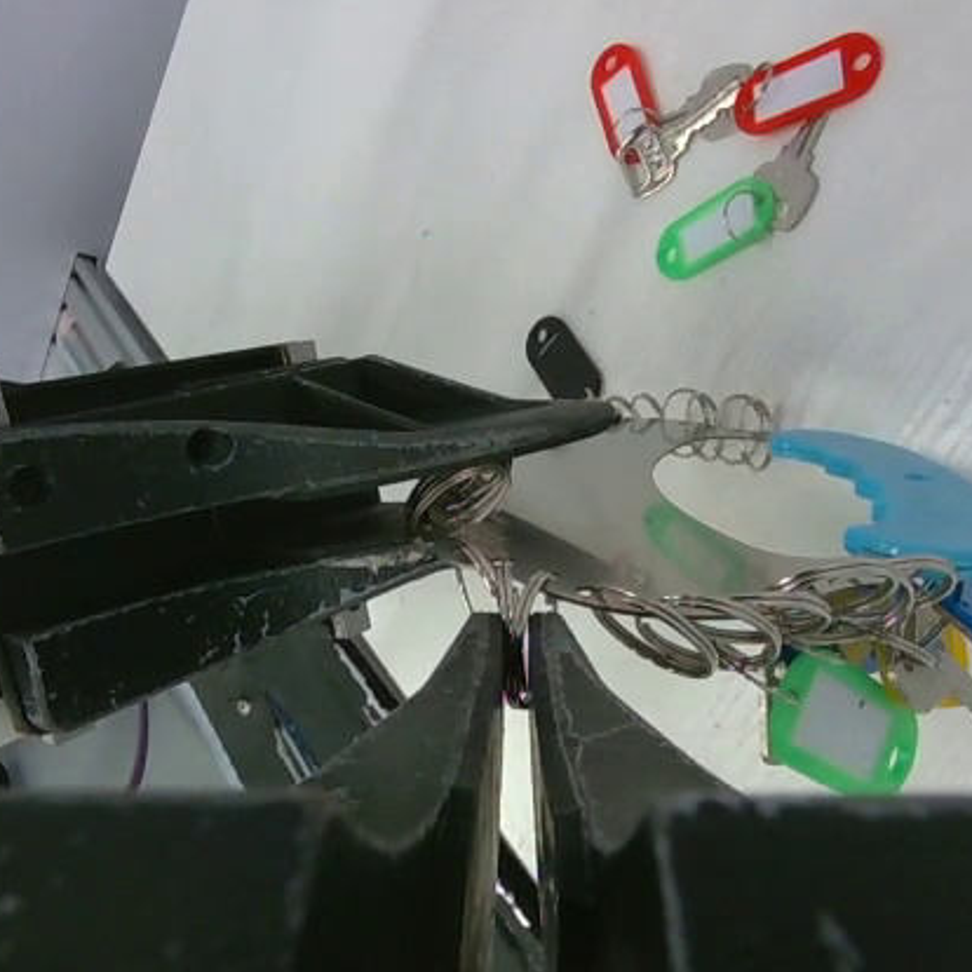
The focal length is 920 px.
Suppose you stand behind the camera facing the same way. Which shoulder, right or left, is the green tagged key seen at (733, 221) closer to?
Right
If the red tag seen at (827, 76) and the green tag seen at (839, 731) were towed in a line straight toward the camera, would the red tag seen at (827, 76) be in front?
No
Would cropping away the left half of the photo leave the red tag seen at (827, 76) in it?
Yes
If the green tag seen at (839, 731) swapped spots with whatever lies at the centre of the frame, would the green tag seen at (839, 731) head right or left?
Left
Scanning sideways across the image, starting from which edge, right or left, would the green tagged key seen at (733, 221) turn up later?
Left
